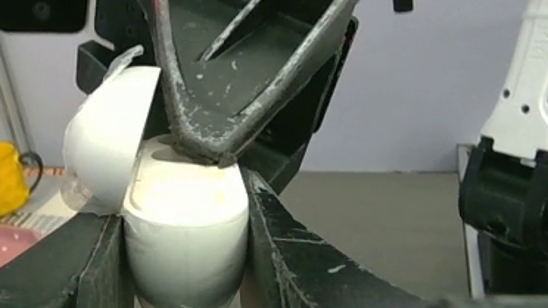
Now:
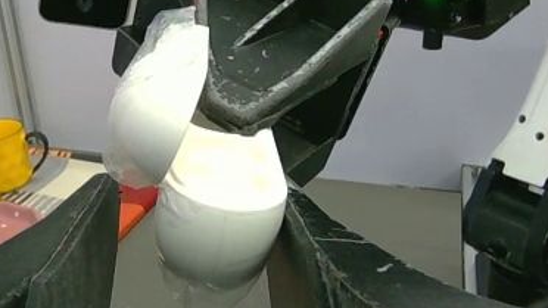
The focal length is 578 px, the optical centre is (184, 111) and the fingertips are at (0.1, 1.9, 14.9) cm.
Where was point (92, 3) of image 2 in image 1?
[49, 10]
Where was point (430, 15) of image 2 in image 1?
out of view
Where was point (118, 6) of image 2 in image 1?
[77, 10]
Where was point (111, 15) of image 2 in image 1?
[70, 19]
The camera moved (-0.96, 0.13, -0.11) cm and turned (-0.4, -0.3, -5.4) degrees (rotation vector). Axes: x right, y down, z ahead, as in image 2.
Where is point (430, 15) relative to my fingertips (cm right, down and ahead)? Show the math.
Same point in image 1: out of view, so can't triangulate
Estimated depth ≈ 29.1 cm
Right of the camera = (x - centre x) · depth / focal length = (430 - 184) · 29.1 / 578 = 12.4 cm
Down from the camera = (y - centre y) · depth / focal length = (15 - 111) · 29.1 / 578 = -4.8 cm
Offset = (right, down, depth) - fingertips = (12.4, -4.8, 29.1) - (0.1, 1.9, 14.9) = (12.3, -6.7, 14.2) cm
Between the fingers? no
